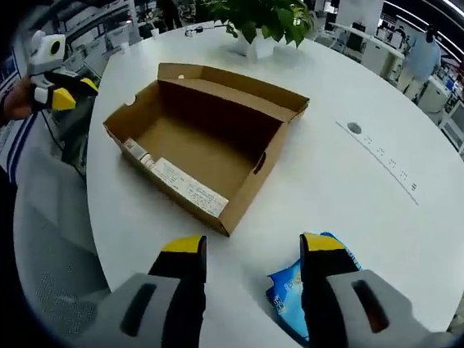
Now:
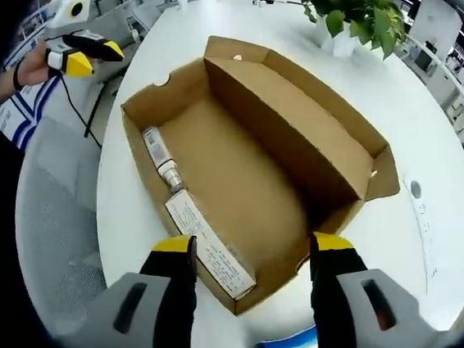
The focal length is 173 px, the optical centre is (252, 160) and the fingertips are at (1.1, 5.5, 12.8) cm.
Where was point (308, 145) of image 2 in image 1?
[242, 108]
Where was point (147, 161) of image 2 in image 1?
[131, 157]
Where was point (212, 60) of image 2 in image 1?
[165, 80]
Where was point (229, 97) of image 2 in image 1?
[183, 104]
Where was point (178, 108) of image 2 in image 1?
[145, 123]
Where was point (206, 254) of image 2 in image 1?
[187, 191]
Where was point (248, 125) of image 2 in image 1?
[199, 119]
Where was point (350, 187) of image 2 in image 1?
[275, 119]
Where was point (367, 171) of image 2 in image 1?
[291, 115]
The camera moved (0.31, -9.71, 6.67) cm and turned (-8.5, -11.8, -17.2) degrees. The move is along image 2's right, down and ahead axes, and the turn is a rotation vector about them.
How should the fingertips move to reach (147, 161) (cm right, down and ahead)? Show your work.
Same point in image 1: (131, 157)
Lens distortion: too large to triangulate
Depth by eye ≈ 19.4 cm
Right of the camera ≈ -13.5 cm
Down from the camera ≈ 0.1 cm
Offset = (right, down, depth) - fingertips = (-13.5, 0.1, 19.4) - (1.1, 5.5, 12.8) = (-14.6, -5.4, 6.6) cm
Between the fingers? no
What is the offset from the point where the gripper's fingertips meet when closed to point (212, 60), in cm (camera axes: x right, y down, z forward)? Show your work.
Same point in image 1: (165, 80)
Lens distortion: too large to triangulate
Depth by eye ≈ 23.1 cm
Right of the camera ≈ -6.2 cm
Down from the camera ≈ -15.7 cm
Offset = (right, down, depth) - fingertips = (-6.2, -15.7, 23.1) - (1.1, 5.5, 12.8) = (-7.3, -21.2, 10.3) cm
Between the fingers? no
